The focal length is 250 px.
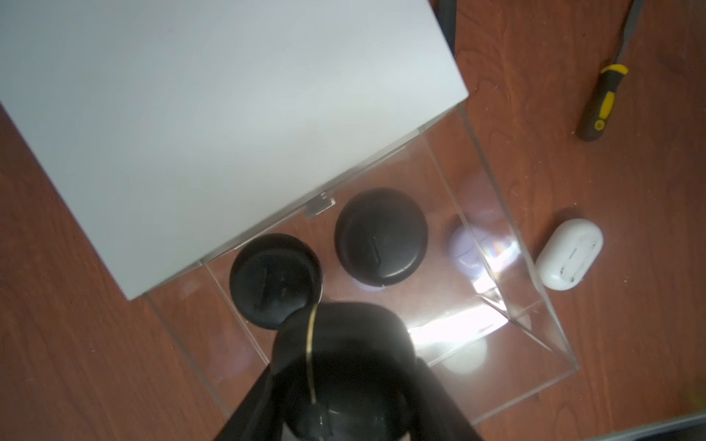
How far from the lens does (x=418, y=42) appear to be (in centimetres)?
9.4

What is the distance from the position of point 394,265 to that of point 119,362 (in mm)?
324

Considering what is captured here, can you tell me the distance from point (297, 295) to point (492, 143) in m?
0.23

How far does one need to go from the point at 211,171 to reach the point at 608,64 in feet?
1.12

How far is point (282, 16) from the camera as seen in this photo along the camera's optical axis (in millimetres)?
94

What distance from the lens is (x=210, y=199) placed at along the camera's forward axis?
98 millimetres

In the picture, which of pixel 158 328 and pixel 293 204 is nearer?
pixel 293 204

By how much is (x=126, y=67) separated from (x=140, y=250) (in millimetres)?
66

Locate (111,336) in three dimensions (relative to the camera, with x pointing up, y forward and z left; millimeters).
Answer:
(-111, 259, 250)

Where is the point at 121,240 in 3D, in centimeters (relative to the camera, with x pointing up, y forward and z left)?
(-0.7, 10.0, 9.2)

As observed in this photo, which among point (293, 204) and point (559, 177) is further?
point (559, 177)

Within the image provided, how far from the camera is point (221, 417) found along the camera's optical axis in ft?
0.89

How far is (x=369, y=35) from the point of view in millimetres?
94

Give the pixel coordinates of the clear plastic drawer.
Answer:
(492, 266)

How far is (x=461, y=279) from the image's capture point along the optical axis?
253mm

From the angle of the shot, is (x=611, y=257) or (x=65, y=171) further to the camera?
(x=611, y=257)

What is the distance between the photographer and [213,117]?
9.5 cm

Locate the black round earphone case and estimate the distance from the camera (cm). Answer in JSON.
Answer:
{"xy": [343, 343], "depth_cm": 6.9}

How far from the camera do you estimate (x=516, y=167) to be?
24.0 centimetres
